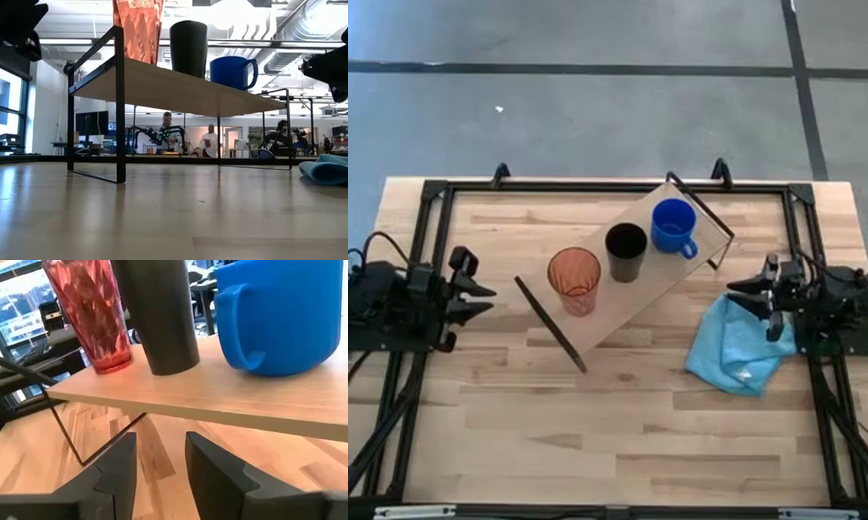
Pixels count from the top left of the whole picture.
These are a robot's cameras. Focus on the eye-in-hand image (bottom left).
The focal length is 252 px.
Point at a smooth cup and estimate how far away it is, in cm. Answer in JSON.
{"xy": [158, 314], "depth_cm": 25.3}
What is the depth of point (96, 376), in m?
0.361
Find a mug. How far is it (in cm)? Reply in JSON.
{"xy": [282, 318], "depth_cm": 16.7}
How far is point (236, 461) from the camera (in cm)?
7.6
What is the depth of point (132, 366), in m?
0.354
